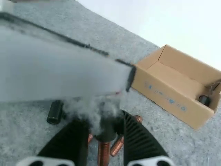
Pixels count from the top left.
Give an estimate of the distance between the copper bolt shaft at pixel 103,154 and the black sleeve at pixel 107,130. I need it in centimeters. Leave out the unit. 2.7
Farther one, point 145,31 or the black sleeve at pixel 107,130? point 145,31
distance from camera to the copper bolt shaft at pixel 103,154? I need it in centimeters. Leave out the unit. 12.9
Out of point 178,154 and point 75,160, which is closer in? point 75,160
Quick one: depth of point 76,139? I need it in centimeters. Leave out the unit. 9.1
